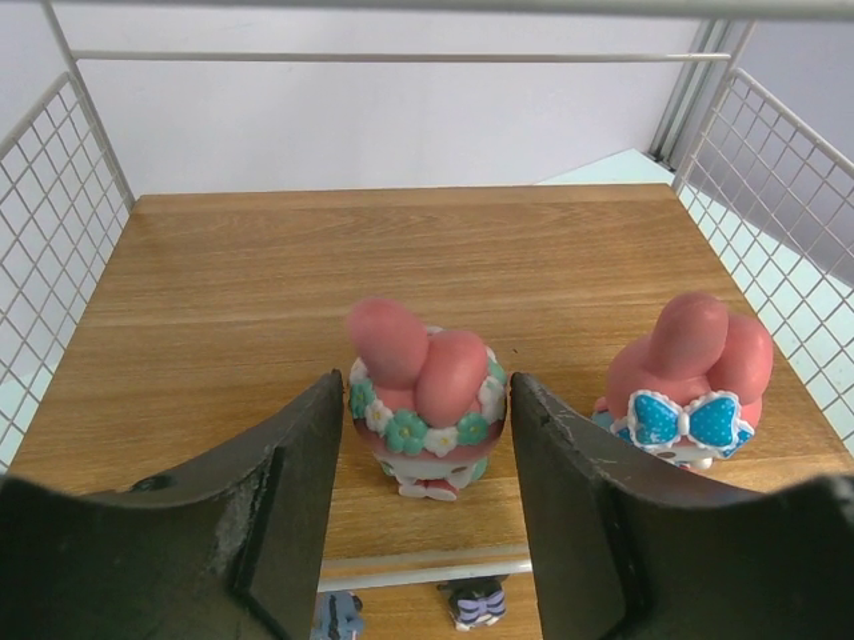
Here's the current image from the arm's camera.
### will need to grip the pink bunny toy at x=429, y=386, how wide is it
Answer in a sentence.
Edge to edge, the pink bunny toy at x=429, y=386 spans 4.1 centimetres.

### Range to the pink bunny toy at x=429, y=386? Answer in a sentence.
The depth of the pink bunny toy at x=429, y=386 is 12.5 centimetres.

